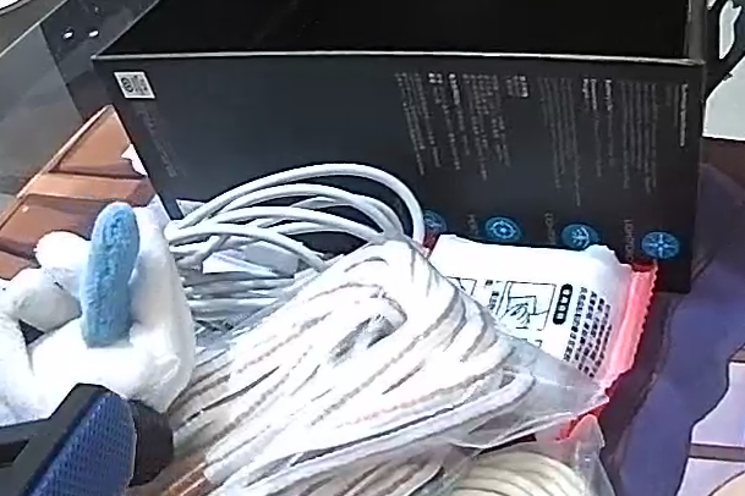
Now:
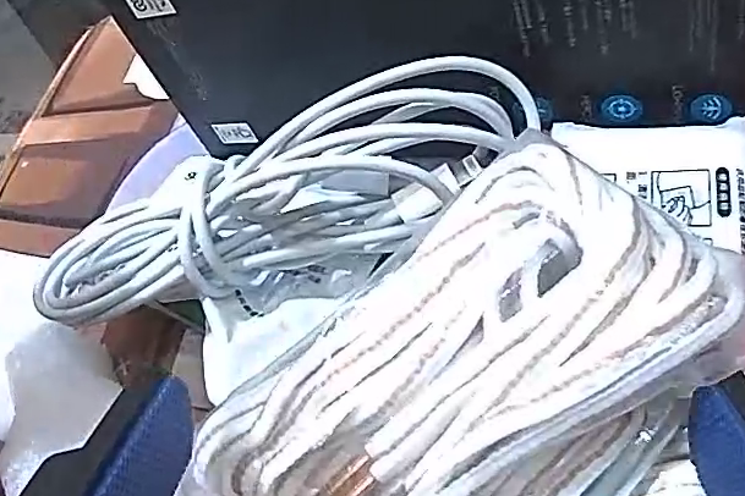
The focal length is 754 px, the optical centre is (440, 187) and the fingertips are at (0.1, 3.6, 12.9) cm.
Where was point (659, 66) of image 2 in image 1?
[533, 194]
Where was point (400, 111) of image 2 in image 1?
[307, 202]
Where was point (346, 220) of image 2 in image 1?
[257, 288]
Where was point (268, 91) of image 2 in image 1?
[221, 176]
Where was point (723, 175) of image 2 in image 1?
[567, 290]
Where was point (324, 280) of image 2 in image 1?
[229, 332]
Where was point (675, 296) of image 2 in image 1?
[466, 366]
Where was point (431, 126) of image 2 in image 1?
[330, 217]
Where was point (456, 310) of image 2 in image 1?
[297, 358]
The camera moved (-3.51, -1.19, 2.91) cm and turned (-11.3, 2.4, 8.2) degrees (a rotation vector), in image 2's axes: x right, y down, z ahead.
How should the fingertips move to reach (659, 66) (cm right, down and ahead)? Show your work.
Same point in image 1: (533, 194)
Lens distortion: small
Without the rotation = (533, 194) rotated by (11.3, -2.4, -8.2) degrees = (492, 33)
Parallax in x = 492 − 659 = -167 px
Pixels from centre = 492 − 440 = 52 px
Depth = (focal length × move right − pixels from centre × move ahead) / parallax = (754 × (-3.51) − 52 × 2.91) / (-167) = (-2646.54 − 151.32) / (-167) = -2797.86 / (-167) = 16.8 cm
Right of the camera ≈ 5.1 cm
Down from the camera ≈ -2.8 cm
From the fingertips = (right, down, depth) − fingertips = (5.1, -2.8, 16.8) − (0.1, 3.6, 12.9) = (5.0, -6.4, 3.9) cm
Is that point where the fingertips would close? no
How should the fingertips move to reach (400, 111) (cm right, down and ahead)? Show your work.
Same point in image 1: (307, 202)
Lens distortion: small
Without the rotation = (307, 202) rotated by (11.3, -2.4, -8.2) degrees = (265, 74)
Parallax in x = 265 − 400 = -135 px
Pixels from centre = 265 − 440 = -175 px
Depth = (focal length × move right − pixels from centre × move ahead) / parallax = (754 × (-3.51) − (-175) × 2.91) / (-135) = (-2646.54 − (-509.25)) / (-135) = -2137.29 / (-135) = 15.8 cm
Right of the camera = (x − centre x) × depth / focal length = (400 − 440) × 15.8 / 754 = -0.8 cm
Down from the camera = (y − centre y) × depth / focal length = (111 − 187) × 15.8 / 754 = -1.6 cm
From the fingertips = (right, down, depth) − fingertips = (-0.8, -1.6, 15.8) − (0.1, 3.6, 12.9) = (-0.9, -5.2, 2.9) cm
Is that point where the fingertips would close? no
